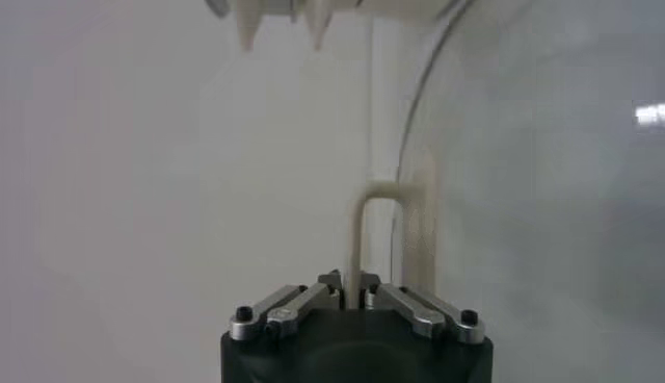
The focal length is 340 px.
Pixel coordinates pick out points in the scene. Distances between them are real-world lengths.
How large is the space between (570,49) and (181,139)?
1.770ft

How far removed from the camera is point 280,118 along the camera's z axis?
582 millimetres

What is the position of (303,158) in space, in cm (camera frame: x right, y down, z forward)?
(-5.2, -5.9, 59.2)

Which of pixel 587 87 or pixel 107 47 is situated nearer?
pixel 587 87

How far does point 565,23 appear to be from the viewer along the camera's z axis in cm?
20.1

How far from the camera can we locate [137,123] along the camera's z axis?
0.559 m

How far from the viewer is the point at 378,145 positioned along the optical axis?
590mm

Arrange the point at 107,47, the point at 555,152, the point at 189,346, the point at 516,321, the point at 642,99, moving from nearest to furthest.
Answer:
the point at 642,99
the point at 555,152
the point at 516,321
the point at 107,47
the point at 189,346

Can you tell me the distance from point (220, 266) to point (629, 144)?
1.847ft

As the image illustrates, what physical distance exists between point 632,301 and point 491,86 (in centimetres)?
17.5

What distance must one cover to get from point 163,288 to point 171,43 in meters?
0.410

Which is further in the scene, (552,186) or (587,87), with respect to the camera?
(552,186)

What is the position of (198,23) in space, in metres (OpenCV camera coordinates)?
(-0.222, -0.277, 0.557)

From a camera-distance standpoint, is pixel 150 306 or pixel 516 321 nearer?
pixel 516 321

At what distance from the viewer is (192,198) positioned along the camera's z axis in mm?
576

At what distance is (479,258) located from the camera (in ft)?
0.997

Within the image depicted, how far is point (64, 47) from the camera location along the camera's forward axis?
540 mm

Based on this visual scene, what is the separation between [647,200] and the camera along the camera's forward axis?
161mm

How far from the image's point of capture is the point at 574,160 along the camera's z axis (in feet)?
0.660

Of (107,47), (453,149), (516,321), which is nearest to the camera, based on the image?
(516,321)

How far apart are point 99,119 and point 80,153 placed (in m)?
0.064

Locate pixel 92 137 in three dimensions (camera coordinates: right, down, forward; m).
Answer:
(-0.395, -0.090, 0.554)

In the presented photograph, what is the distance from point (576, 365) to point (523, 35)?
0.707 ft
